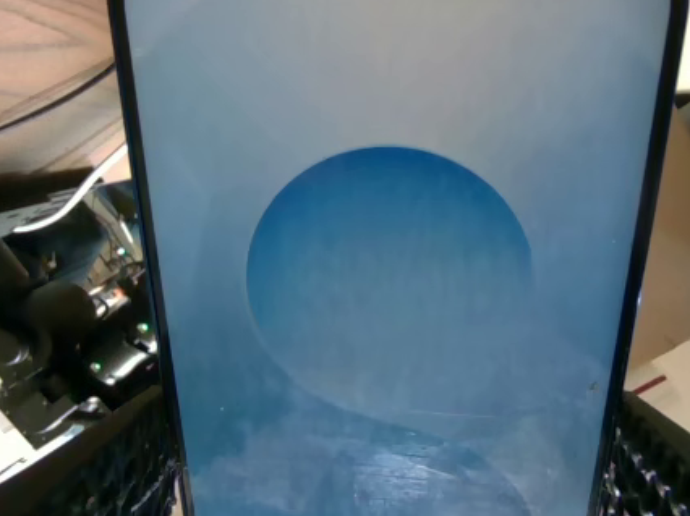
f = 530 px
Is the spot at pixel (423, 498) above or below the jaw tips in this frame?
below
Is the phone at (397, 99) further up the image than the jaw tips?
yes
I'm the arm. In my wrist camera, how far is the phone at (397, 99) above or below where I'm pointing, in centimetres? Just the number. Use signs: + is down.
-5.7
